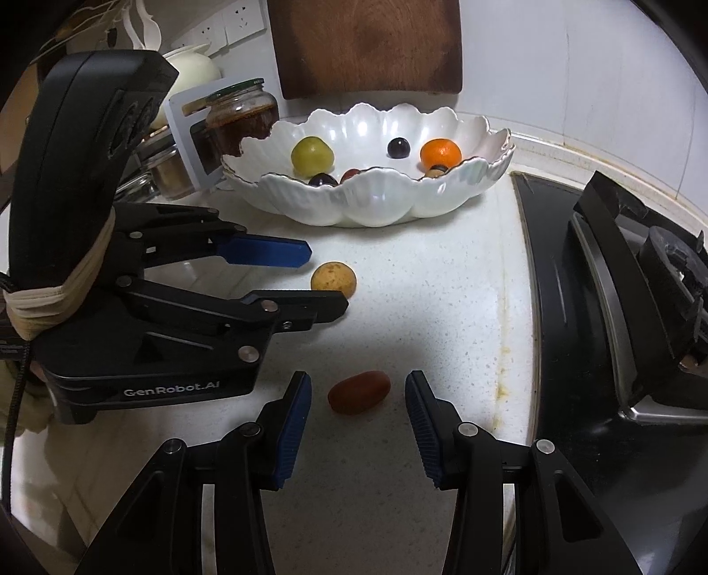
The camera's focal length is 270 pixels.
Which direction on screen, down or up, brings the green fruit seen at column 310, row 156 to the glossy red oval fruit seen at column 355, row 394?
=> Down.
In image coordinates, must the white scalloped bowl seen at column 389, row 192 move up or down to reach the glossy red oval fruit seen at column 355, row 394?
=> Down.
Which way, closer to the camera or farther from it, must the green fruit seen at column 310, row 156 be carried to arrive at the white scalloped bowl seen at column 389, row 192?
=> Closer.
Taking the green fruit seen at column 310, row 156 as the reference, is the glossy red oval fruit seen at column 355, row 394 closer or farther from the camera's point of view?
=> Closer.
